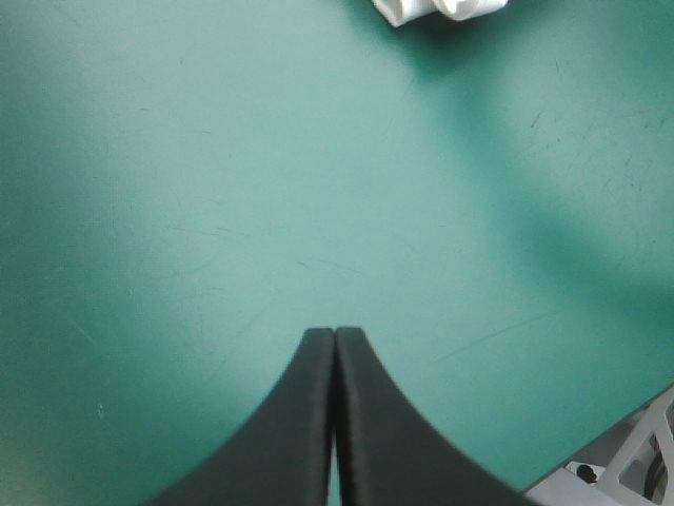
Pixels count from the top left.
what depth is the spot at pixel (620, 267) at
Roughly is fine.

408 mm.

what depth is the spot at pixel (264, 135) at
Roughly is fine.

389 mm.

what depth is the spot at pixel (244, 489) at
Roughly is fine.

61 mm.

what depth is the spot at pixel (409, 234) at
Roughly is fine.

384 mm.

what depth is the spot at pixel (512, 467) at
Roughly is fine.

342 mm.

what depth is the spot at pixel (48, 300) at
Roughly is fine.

325 mm.

